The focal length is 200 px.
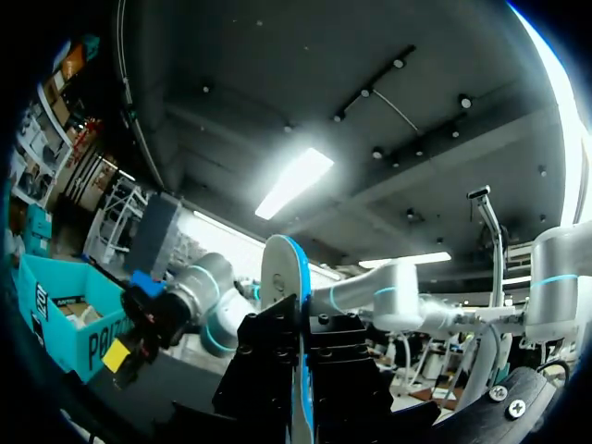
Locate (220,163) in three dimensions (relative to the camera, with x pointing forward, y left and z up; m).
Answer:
(2.993, 1.371, 1.084)

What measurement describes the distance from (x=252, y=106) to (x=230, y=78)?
456 mm

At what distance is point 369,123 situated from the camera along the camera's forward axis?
1.73m

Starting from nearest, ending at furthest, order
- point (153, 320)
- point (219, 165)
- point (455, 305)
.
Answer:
point (153, 320)
point (455, 305)
point (219, 165)

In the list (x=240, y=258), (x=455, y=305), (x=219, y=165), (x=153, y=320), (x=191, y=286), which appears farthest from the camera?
(x=240, y=258)

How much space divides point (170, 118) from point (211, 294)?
3.21 metres

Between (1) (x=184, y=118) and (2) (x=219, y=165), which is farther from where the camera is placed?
(2) (x=219, y=165)

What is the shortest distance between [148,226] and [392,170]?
263.1cm

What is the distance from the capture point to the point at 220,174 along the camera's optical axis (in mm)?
3293

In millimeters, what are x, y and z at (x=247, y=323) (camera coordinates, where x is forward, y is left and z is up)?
(81, 25, -45)

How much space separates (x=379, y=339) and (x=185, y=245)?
12.367 feet

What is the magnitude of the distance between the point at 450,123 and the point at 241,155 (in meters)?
2.77

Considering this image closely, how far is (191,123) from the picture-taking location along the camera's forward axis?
226.1 centimetres

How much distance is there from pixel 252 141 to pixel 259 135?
0.613ft

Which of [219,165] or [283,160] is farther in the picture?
[219,165]

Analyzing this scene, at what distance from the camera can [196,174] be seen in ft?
11.54

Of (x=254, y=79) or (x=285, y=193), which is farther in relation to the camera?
(x=285, y=193)

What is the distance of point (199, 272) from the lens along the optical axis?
35.5cm

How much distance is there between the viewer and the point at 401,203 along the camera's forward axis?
265.2cm

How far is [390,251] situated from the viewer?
12.790 feet

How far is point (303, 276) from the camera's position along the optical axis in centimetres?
11.2

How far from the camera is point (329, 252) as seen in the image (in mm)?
4801

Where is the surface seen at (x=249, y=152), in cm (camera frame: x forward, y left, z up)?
(261.7, 75.6, 108.6)
